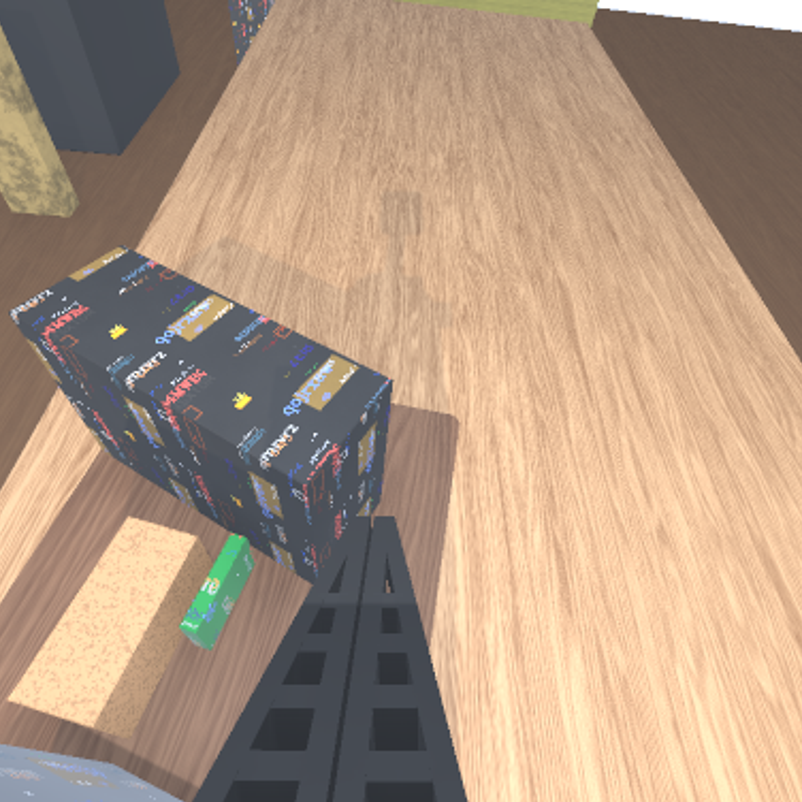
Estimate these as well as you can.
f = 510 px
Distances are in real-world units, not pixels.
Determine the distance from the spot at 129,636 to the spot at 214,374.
14.2 cm

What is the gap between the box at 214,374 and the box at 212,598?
0.7 cm

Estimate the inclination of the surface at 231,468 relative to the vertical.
0°

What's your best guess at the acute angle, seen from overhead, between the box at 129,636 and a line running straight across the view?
75°

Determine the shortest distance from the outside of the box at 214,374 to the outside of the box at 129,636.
2.4 cm

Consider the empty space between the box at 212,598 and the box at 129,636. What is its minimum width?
1.0 cm

